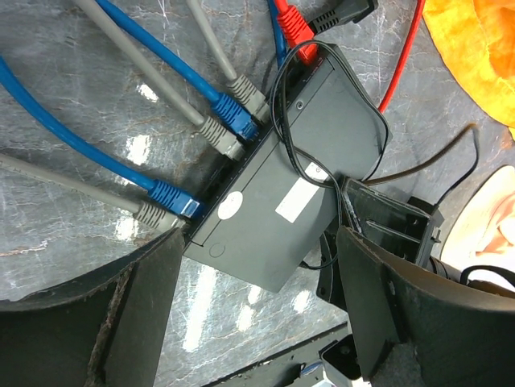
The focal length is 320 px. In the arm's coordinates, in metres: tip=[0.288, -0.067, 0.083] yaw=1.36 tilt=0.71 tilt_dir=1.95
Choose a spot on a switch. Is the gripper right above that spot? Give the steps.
Switch: pixel (282, 169)
Where the gripper would land: (189, 177)
Gap right in the image ≈ 0.049 m
Gap up in the image ≈ 0.003 m
Image right, in the arm's axes = (cos(yaw), sin(yaw)) = (cos(1.36), sin(1.36)) = (0.209, 0.978)
Image up, in the arm's axes = (-sin(yaw), cos(yaw)) = (-0.978, 0.209)
Move = gap right * image right + gap up * image up = 0.049 * (0.209, 0.978) + 0.003 * (-0.978, 0.209) = (0.007, 0.049) m
New position = tip + move = (0.288, -0.067) + (0.007, 0.049) = (0.295, -0.018) m
Distance to move = sqrt(0.007^2 + 0.049^2) = 0.049 m
Lined up (within 0.02 m)? 0.049 >= 0.02, so no
